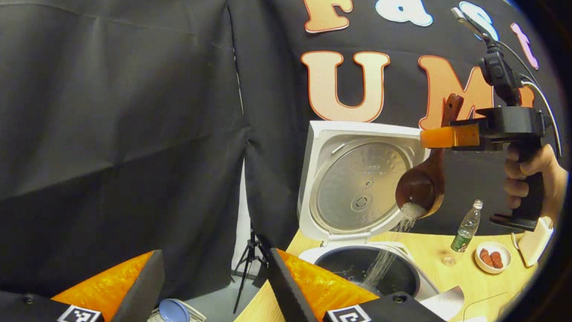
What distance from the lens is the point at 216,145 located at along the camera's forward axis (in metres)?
0.893

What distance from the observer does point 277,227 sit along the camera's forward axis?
1.202 metres

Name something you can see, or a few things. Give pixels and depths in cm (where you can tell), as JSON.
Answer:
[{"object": "tripod", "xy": [249, 255], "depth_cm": 129.6}, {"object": "blue plate", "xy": [174, 314], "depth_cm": 86.6}, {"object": "dish", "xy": [493, 257]}, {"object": "white rice cooker", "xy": [332, 145], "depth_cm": 37.9}, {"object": "brown wooden spoon", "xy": [421, 185]}, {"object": "small bottle", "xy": [467, 227]}]

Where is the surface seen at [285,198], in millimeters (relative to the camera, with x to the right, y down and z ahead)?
(3, 207, 1158)

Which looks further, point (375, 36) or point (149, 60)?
point (375, 36)

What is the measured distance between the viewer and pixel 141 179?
510mm

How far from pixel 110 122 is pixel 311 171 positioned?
42.9 cm

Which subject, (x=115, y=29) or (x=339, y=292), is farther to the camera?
(x=115, y=29)

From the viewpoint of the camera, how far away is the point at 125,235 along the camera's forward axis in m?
0.470

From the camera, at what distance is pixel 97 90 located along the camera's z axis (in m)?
0.354

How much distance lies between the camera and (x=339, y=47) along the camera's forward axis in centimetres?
84.0

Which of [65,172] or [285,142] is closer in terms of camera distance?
[65,172]

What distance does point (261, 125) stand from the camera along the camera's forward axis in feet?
3.512

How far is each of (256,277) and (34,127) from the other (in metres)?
1.559

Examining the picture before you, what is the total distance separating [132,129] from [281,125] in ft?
2.278

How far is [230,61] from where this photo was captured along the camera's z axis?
94.4 centimetres

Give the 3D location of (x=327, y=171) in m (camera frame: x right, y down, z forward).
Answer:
(0.073, 0.021, 0.404)

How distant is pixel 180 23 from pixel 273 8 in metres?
0.505
